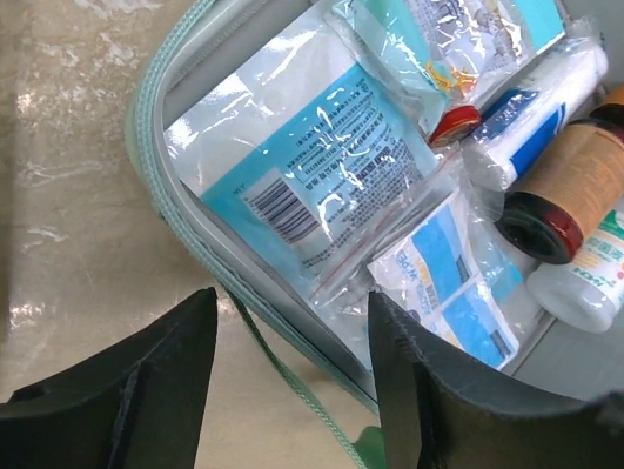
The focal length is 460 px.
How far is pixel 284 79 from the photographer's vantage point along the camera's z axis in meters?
0.171

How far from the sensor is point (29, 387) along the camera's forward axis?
0.078 m

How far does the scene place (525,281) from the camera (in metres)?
0.251

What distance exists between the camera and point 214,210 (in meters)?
0.177

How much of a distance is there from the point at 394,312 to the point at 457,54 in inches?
4.71

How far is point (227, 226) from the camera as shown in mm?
181

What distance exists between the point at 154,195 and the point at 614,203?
8.62 inches

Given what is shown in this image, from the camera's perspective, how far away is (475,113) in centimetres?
20.3

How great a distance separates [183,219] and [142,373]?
1.59 inches

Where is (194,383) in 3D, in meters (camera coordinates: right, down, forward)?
(-0.030, 0.038, 0.119)

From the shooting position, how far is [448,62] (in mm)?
182

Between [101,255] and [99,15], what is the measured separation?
92 mm

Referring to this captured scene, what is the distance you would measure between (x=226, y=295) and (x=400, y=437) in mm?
122

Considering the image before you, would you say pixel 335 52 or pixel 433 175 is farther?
pixel 433 175

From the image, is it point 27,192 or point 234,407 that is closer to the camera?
point 27,192

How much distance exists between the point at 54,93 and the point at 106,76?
0.063 feet

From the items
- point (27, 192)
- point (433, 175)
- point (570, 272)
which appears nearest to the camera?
point (27, 192)

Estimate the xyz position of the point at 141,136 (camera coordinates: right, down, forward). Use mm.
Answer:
(-39, -22, 105)

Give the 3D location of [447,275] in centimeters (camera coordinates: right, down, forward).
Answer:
(6.2, 1.9, 20.9)

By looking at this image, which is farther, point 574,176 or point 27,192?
point 574,176

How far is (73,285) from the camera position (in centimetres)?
18.2

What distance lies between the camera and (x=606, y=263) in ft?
0.753

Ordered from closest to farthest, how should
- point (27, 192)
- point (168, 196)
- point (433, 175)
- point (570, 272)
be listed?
point (168, 196) < point (27, 192) < point (433, 175) < point (570, 272)
